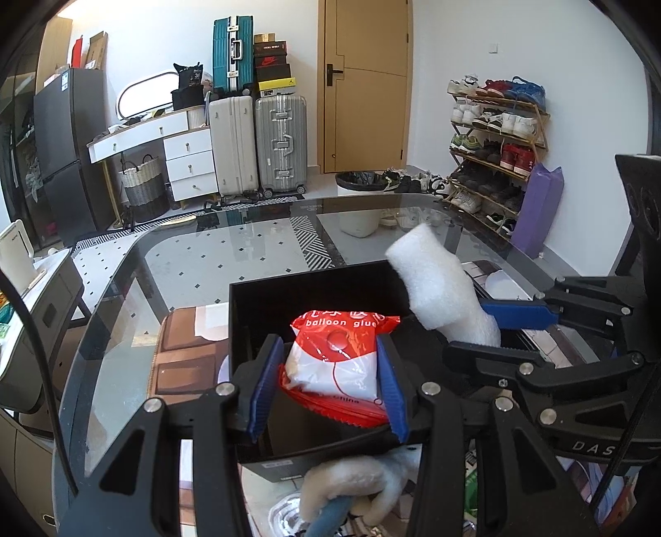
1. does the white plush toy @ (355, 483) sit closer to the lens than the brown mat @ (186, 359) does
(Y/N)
Y
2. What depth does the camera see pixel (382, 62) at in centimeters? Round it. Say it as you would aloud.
One hundred sixty-nine centimetres
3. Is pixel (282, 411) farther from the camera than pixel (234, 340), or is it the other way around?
Pixel (282, 411)
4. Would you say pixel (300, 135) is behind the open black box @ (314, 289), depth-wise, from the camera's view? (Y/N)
Y
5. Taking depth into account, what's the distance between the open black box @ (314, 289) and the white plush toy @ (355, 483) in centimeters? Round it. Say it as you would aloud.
Thirteen centimetres
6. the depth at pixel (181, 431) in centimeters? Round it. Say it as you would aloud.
Six centimetres
